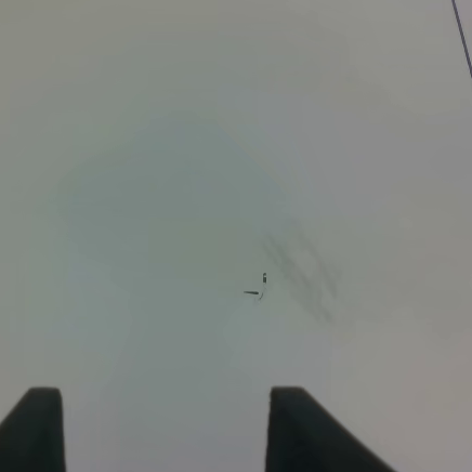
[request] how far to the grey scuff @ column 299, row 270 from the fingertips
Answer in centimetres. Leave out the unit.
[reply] 30.3
